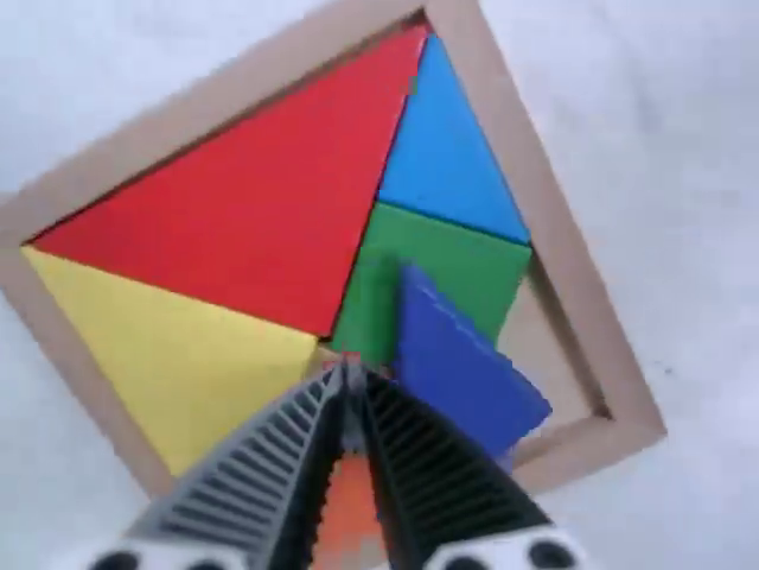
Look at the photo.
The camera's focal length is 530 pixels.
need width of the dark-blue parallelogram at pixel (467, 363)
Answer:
19 millimeters
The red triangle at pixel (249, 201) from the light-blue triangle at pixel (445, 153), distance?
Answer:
41 millimeters
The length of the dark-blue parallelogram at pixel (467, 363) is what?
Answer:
37 millimeters
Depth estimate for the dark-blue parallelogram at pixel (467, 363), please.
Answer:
108 millimeters
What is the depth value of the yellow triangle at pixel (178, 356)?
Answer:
120 millimeters
